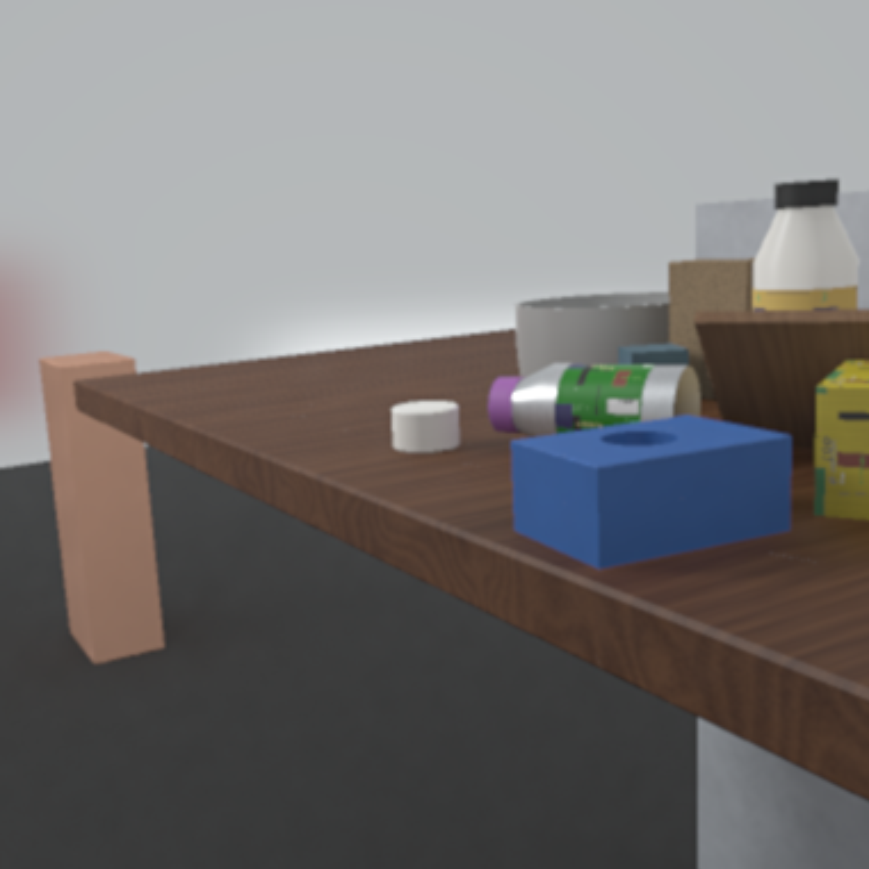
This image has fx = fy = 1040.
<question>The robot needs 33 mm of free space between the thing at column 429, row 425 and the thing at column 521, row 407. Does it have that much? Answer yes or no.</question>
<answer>No.</answer>
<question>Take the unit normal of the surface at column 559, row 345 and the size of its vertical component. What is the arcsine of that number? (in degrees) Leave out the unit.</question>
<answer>2</answer>
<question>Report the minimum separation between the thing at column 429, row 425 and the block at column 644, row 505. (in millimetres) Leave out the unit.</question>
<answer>150</answer>
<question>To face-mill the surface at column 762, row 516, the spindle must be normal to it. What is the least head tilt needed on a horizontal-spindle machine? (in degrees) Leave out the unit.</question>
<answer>0</answer>
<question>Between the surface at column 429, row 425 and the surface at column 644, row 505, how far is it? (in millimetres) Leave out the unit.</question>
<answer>209</answer>
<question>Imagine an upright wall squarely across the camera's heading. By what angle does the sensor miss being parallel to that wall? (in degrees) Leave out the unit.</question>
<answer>11</answer>
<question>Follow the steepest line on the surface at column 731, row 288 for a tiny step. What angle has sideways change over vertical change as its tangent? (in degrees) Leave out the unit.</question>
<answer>0</answer>
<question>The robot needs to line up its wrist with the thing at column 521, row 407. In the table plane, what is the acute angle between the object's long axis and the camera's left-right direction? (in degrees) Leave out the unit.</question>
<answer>30</answer>
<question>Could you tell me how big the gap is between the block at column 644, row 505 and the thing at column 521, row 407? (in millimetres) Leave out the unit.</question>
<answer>59</answer>
